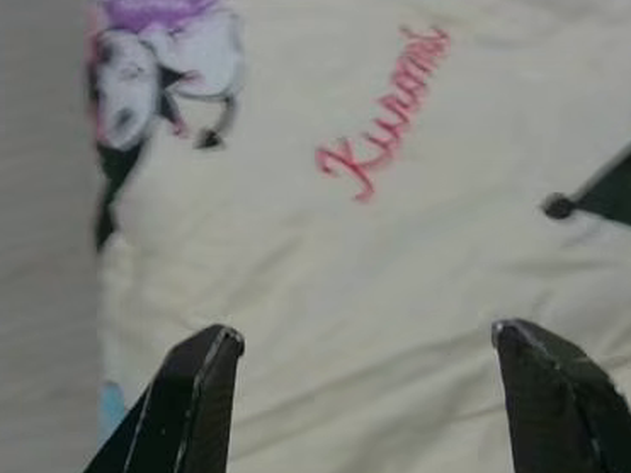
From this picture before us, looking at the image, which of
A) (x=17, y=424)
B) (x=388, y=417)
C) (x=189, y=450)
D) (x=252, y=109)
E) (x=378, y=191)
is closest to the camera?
(x=189, y=450)

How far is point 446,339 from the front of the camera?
14.15 inches

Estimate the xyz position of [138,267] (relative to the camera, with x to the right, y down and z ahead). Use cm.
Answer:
(-11.3, 2.1, 44.6)

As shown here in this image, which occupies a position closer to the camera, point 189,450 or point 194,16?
point 189,450

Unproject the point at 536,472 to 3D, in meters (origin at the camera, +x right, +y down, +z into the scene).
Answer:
(0.029, 0.032, 0.091)

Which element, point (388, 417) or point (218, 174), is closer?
point (388, 417)

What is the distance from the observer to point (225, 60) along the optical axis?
478 mm

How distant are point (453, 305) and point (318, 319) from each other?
72 millimetres

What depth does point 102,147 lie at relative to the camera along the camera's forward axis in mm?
511

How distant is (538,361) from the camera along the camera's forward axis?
95 millimetres

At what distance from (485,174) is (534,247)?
0.055 metres

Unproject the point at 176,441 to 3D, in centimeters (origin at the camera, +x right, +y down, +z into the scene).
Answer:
(-1.6, 2.3, 7.6)

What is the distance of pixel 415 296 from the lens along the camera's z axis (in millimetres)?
373

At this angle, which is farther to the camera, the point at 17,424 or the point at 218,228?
the point at 17,424

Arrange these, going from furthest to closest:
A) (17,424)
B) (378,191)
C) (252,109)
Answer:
(17,424) > (252,109) > (378,191)

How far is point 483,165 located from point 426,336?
111 mm

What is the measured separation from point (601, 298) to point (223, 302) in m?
0.205

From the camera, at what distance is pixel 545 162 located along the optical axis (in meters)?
0.402

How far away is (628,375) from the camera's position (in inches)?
14.18

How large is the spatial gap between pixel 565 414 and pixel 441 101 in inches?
14.62

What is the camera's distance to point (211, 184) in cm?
43.8

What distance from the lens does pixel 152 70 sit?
1.602ft

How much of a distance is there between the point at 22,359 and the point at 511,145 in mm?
705
